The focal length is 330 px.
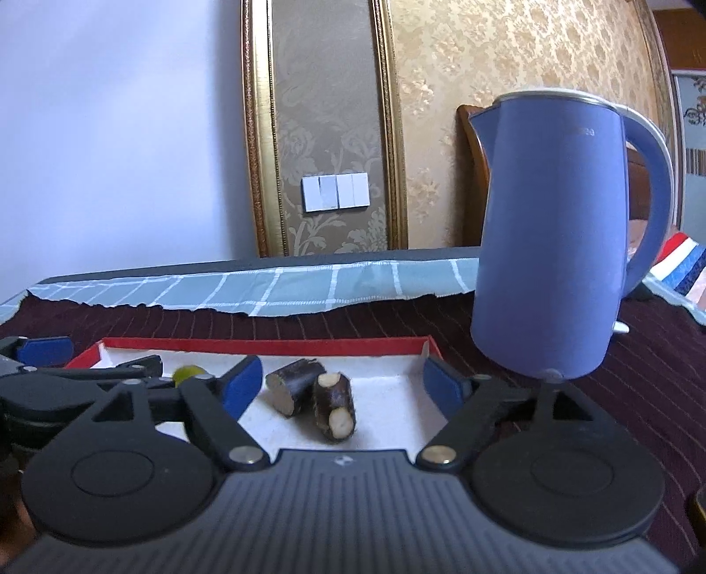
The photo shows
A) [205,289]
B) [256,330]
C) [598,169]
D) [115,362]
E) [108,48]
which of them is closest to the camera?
[598,169]

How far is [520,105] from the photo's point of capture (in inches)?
7.65

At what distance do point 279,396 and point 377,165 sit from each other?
74.6 centimetres

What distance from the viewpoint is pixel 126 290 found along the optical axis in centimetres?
50.1

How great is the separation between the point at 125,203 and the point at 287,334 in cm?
77.7

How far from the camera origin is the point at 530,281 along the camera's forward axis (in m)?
0.225

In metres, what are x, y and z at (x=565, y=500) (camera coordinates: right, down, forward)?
(0.038, 0.037, 0.037)

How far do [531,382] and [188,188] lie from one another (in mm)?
891

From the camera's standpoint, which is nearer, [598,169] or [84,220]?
[598,169]

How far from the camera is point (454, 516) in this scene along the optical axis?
40mm

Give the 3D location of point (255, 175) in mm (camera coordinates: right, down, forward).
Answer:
(-215, -255, 750)

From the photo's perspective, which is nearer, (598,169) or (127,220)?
(598,169)

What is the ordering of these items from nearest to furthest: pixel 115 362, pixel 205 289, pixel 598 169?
pixel 598 169
pixel 115 362
pixel 205 289

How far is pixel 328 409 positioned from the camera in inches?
7.13

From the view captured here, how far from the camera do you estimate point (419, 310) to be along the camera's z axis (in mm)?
358

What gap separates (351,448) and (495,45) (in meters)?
1.263

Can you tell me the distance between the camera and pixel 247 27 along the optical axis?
24.23 inches

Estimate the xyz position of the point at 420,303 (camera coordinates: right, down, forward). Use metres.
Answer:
(0.086, 0.025, 0.366)

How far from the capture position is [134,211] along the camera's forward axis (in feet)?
2.598

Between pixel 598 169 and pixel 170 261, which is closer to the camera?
pixel 598 169

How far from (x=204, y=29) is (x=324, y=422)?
1.005 m

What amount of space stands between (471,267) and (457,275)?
3.5 centimetres

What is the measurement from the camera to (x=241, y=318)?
14.42 inches
